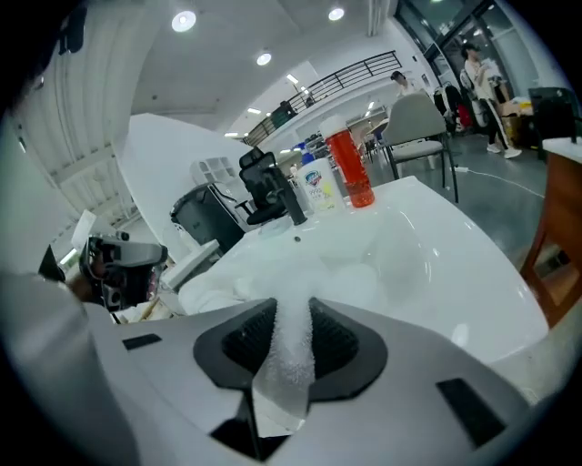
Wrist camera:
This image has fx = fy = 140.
Looking through the camera, pixel (230,113) is about 4.6m away.
Looking through the camera, pixel (205,230) is about 1.3m away.
Looking through the camera, pixel (244,204) is about 1.5m away.
Looking through the camera, pixel (218,144) is about 3.0m away.
